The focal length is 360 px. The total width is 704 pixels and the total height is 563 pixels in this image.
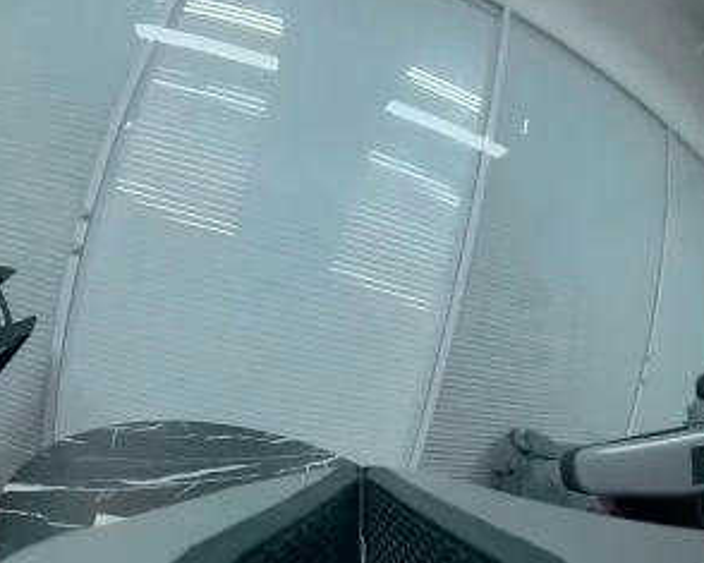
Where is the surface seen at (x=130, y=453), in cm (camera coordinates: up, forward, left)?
(-34.7, 62.5, 45.0)

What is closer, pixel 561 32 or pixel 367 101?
pixel 367 101

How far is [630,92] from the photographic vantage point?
4.414 ft

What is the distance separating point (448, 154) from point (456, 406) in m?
0.810

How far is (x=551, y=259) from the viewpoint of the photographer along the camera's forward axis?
1198 millimetres

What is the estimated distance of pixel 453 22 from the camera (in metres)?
1.126

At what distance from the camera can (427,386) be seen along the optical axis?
42.48 inches

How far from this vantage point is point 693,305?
1462 mm

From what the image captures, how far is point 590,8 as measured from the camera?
1.297m

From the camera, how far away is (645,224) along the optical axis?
135.1 centimetres

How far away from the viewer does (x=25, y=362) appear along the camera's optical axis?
2.616 feet

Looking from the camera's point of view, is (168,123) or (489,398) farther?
(489,398)

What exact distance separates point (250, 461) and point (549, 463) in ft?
2.848

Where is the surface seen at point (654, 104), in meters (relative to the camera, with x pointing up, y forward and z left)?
(0.906, 1.397, -1.520)

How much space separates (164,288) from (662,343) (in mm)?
2042

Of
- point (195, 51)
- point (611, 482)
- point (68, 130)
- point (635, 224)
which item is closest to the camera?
point (611, 482)

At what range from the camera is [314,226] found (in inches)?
39.69

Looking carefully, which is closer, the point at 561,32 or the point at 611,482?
the point at 611,482

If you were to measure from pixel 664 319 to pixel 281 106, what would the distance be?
1.859m

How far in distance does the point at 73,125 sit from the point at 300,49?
70.5cm

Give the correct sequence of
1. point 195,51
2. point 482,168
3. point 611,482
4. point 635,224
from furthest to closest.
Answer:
point 635,224
point 482,168
point 195,51
point 611,482

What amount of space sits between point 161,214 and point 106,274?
0.727 feet

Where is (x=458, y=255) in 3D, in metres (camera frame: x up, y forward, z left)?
(0.084, 1.107, -0.335)
